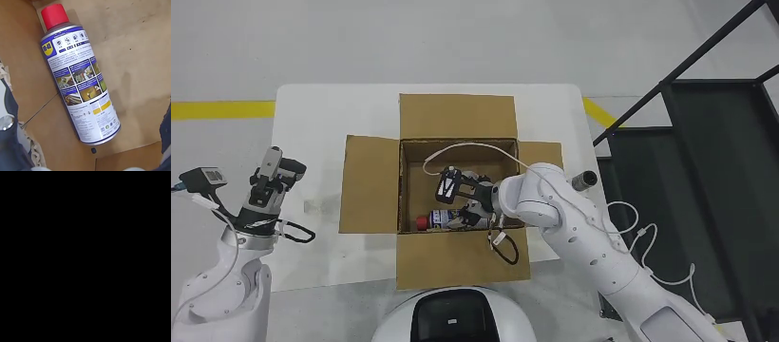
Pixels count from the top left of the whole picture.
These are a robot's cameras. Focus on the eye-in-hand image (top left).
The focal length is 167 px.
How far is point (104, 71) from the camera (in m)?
0.266
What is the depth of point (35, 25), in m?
0.232
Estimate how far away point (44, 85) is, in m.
0.197
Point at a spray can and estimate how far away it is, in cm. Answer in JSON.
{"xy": [78, 82], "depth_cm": 20.6}
